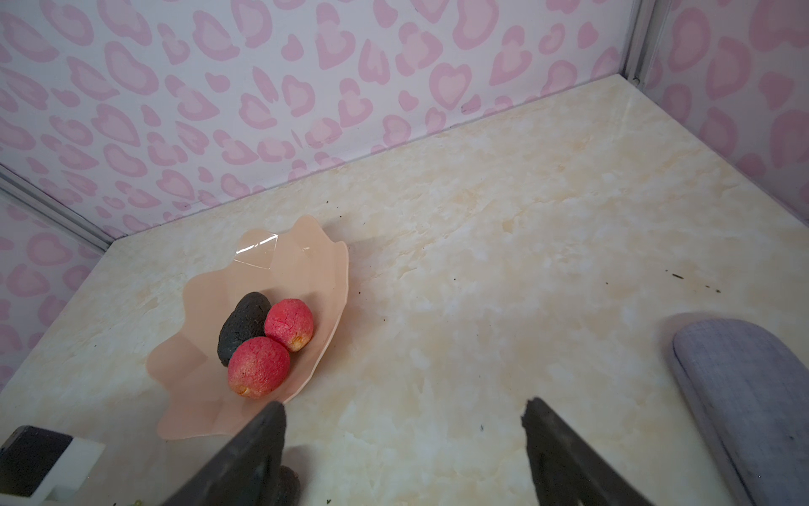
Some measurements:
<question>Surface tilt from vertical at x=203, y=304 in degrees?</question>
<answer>41</answer>
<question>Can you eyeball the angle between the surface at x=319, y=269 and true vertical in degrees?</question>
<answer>53</answer>
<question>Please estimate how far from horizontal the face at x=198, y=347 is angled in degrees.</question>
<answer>48</answer>
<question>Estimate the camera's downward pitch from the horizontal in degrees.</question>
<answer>48</answer>
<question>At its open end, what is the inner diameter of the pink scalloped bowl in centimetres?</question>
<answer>23.0</answer>
